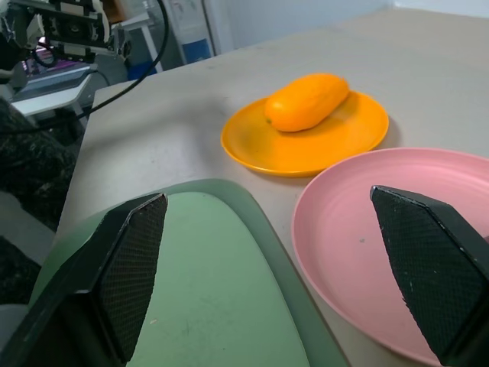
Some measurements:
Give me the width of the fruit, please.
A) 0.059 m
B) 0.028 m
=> A)
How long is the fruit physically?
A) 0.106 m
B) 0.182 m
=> A)
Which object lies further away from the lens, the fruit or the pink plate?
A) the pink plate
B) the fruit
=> B)
